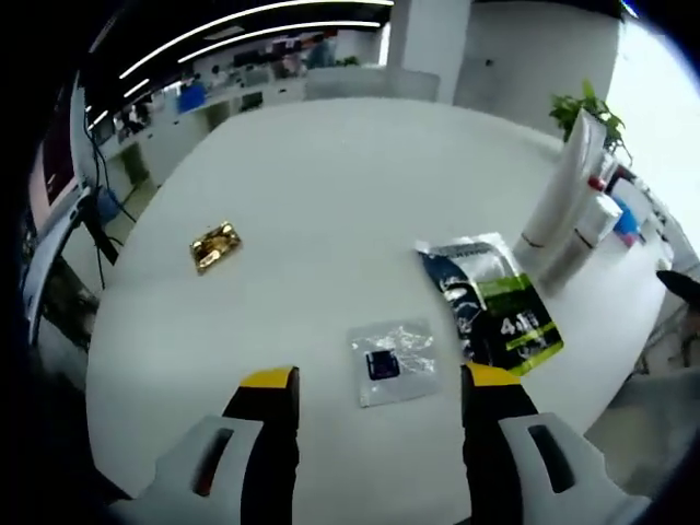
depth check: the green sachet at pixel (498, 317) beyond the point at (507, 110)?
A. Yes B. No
B.
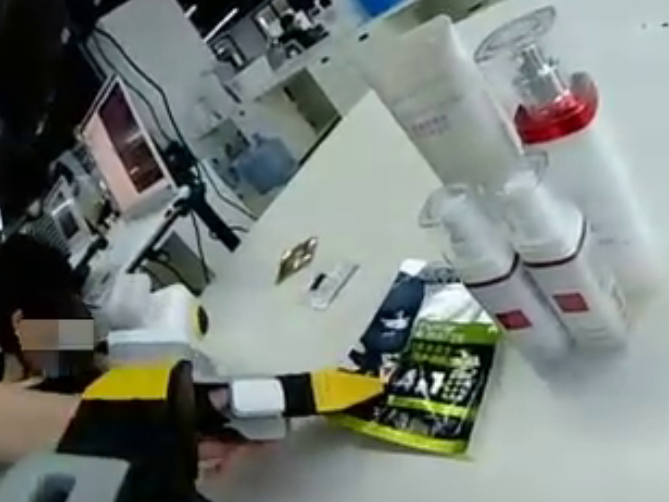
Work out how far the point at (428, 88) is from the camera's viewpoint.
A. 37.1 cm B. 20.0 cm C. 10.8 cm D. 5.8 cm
B.
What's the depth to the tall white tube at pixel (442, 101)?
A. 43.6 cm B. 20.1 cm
B.
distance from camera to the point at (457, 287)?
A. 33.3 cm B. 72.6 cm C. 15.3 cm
A.
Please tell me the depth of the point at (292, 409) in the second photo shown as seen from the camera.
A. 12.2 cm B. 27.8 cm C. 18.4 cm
B.
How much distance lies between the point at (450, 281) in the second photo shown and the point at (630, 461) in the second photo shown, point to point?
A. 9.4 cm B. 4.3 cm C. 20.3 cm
C.
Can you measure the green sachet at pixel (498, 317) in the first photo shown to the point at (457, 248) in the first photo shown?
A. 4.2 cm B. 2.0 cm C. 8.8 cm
C.
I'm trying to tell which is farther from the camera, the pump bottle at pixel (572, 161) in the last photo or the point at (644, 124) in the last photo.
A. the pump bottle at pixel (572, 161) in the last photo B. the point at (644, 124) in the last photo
B.
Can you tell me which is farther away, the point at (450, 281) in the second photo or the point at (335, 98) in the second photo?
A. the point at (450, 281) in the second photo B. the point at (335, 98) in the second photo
B.
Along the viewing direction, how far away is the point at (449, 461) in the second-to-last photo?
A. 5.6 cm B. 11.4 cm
B.
